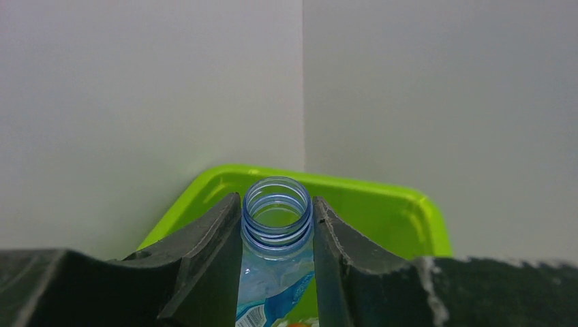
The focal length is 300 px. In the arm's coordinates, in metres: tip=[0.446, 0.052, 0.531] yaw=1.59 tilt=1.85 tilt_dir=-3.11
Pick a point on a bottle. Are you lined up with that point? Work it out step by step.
Bottle: at (277, 268)
Going straight down, the gripper lands at: (277, 200)
Gap right in the image ~ 0.002 m
Gap up in the image ~ -0.022 m
Image right, in the arm's axes = (cos(yaw), sin(yaw)) = (cos(1.59), sin(1.59)) = (-0.019, 1.000)
Image up, in the arm's axes = (-sin(yaw), cos(yaw)) = (-1.000, -0.019)
Move = gap right * image right + gap up * image up = 0.002 * (-0.019, 1.000) + (-0.022) * (-1.000, -0.019) = (0.022, 0.002) m
Target = tip + move = (0.446, 0.052) + (0.022, 0.002) = (0.468, 0.054) m
Length of the move = sqrt(0.022**2 + 0.002**2) = 0.022 m
Lined up (within 0.02 m)? 0.022 >= 0.02, so no
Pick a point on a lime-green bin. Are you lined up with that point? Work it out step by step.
Lime-green bin: at (386, 210)
Going straight down, the gripper lands at: (277, 200)
Gap right in the image ~ 0.126 m
Gap up in the image ~ 0.155 m (as if seen from straight overhead; perspective puts the point's pixel below the landing spot)
Image right, in the arm's axes = (cos(yaw), sin(yaw)) = (cos(1.59), sin(1.59)) = (-0.019, 1.000)
Image up, in the arm's axes = (-sin(yaw), cos(yaw)) = (-1.000, -0.019)
Move = gap right * image right + gap up * image up = 0.126 * (-0.019, 1.000) + 0.155 * (-1.000, -0.019) = (-0.157, 0.123) m
Target = tip + move = (0.446, 0.052) + (-0.157, 0.123) = (0.289, 0.175) m
Length of the move = sqrt((-0.157)**2 + 0.123**2) = 0.199 m
Lined up (within 0.02 m)? 0.199 >= 0.02, so no
